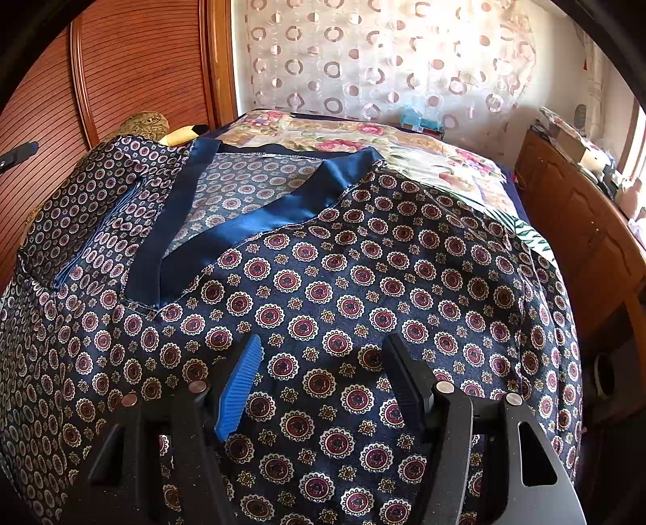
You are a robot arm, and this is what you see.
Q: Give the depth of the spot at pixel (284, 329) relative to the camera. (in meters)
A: 0.131
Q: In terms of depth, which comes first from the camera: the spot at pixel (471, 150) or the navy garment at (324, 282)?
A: navy garment at (324, 282)
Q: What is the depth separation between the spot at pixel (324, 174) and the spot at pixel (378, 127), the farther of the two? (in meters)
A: 0.893
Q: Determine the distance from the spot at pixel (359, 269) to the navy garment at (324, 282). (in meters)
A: 0.025
